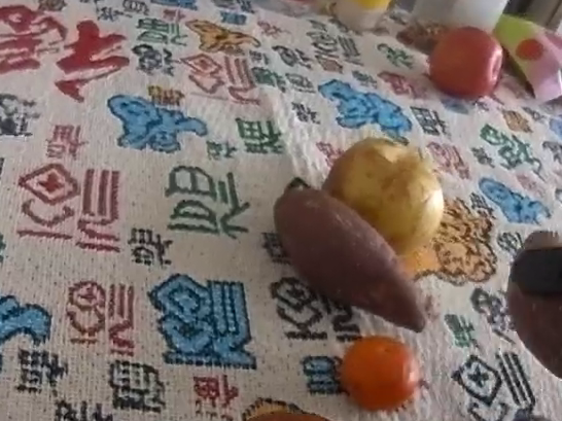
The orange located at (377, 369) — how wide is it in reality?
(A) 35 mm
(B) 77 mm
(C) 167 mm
A
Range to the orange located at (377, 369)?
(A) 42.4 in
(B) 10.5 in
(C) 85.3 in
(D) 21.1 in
B
